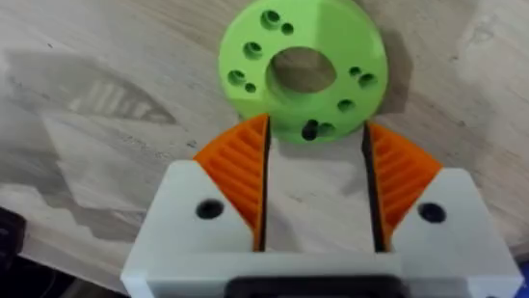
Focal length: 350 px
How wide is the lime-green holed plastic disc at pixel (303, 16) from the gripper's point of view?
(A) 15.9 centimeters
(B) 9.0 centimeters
B
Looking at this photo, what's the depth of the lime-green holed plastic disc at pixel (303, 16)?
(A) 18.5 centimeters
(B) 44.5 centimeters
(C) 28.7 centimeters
A
